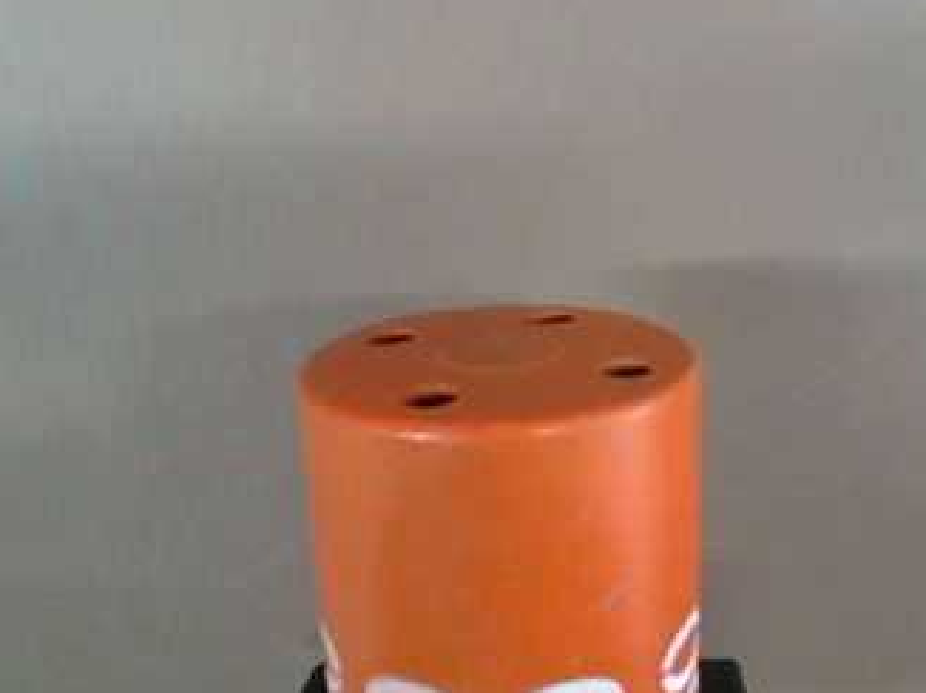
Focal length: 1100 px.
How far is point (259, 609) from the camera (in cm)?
20.6
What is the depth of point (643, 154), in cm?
18.6
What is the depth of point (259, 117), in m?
0.186
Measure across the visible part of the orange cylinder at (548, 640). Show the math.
Physical size ≈ 4.2 cm
Endpoints: (325, 640), (697, 640)
Apparent size = 697 − 325 = 372 px
